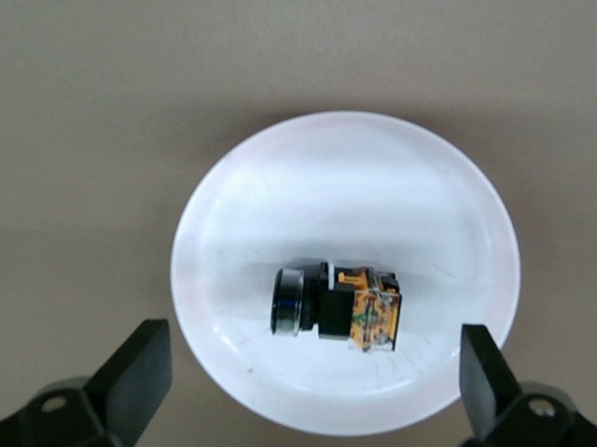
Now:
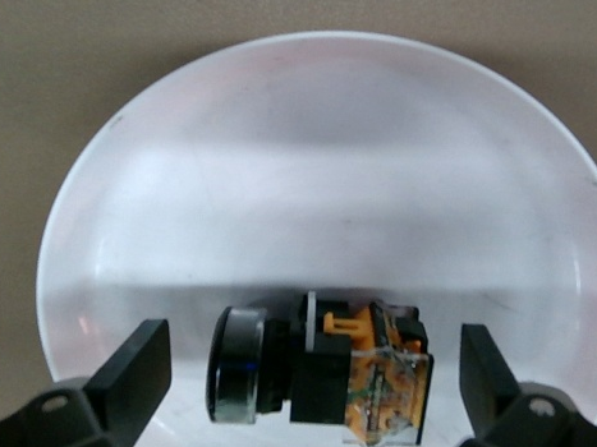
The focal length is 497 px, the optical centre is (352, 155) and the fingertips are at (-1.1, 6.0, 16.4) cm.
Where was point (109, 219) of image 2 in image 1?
[212, 215]
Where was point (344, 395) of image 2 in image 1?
[350, 317]
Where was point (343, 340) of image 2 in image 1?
[349, 285]
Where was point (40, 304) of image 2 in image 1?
[173, 265]
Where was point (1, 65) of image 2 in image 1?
[154, 121]
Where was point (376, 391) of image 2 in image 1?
[368, 316]
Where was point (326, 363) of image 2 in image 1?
[340, 297]
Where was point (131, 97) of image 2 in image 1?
[233, 145]
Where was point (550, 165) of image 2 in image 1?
[471, 187]
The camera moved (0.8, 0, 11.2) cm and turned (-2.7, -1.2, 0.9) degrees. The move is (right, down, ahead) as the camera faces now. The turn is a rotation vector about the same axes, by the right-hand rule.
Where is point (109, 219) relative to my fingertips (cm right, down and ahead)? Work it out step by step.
Match in image 1: (212, 215)
Lens distortion: small
Without the rotation = (212, 215) rotated by (2.7, 1.2, -0.9) degrees = (225, 193)
Shift in x = 225 - 109 = 116 px
Pixels from centre = 225 - 352 = -127 px
Depth = (focal length * move right - pixels from centre * move ahead) / shift = (497 * 0.8 - (-127) * 11.2) / 116 = (397.6 - (-1422.4)) / 116 = 1820 / 116 = 15.7 cm
Right of the camera = (x - centre x) * depth / focal length = (109 - 352) * 15.7 / 497 = -7.7 cm
Down from the camera = (y - centre y) * depth / focal length = (219 - 155) * 15.7 / 497 = 2.0 cm
Offset = (right, down, depth) - fingertips = (-7.7, 2.0, 15.7) - (-1.1, 6.0, 16.4) = (-6.6, -4.0, -0.7) cm
Between the fingers? no
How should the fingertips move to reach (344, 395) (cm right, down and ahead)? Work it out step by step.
Match in image 1: (350, 317)
Lens distortion: small
Without the rotation = (350, 317) rotated by (2.7, 1.2, -0.9) degrees = (363, 291)
Shift in y = 291 - 395 = -104 px
Pixels from centre = 291 - 155 = 136 px
Depth = (focal length * move down - pixels from centre * move ahead) / shift = (497 * 0 - 136 * 11.2) / (-104) = (0 - 1523.2) / (-104) = -1523.2 / (-104) = 14.6 cm
Right of the camera = (x - centre x) * depth / focal length = (344 - 352) * 14.6 / 497 = -0.2 cm
Down from the camera = (y - centre y) * depth / focal length = (395 - 155) * 14.6 / 497 = 7.1 cm
Offset = (right, down, depth) - fingertips = (-0.2, 7.1, 14.6) - (-1.1, 6.0, 16.4) = (0.9, 1.1, -1.8) cm
Between the fingers? yes
